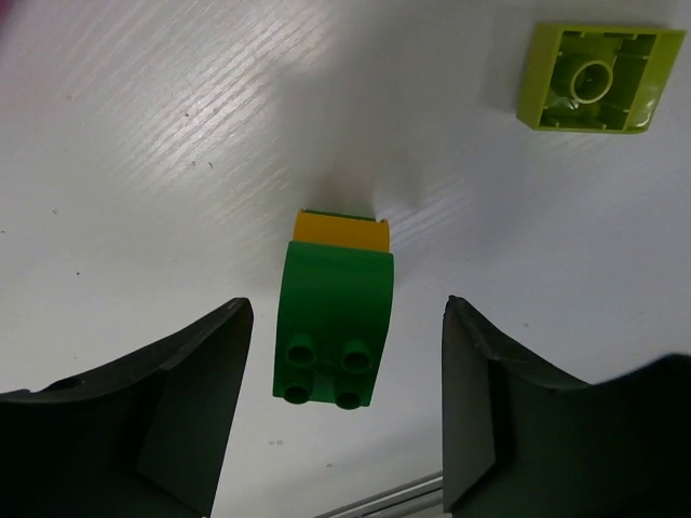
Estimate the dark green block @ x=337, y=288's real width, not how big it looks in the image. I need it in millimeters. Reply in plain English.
Side to side, the width of the dark green block @ x=337, y=288 is about 31 millimeters.
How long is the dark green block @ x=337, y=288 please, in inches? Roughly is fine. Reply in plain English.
End to end, the dark green block @ x=337, y=288 spans about 2 inches.
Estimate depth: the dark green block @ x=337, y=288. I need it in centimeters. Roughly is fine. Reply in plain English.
The distance between the lens and the dark green block @ x=337, y=288 is 12 centimeters.
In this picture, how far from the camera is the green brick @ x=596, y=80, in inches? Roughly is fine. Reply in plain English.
Looking through the camera, the green brick @ x=596, y=80 is about 5 inches away.
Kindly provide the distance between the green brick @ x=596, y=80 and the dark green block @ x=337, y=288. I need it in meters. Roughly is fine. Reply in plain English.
From the green brick @ x=596, y=80 to the dark green block @ x=337, y=288 it is 0.11 meters.
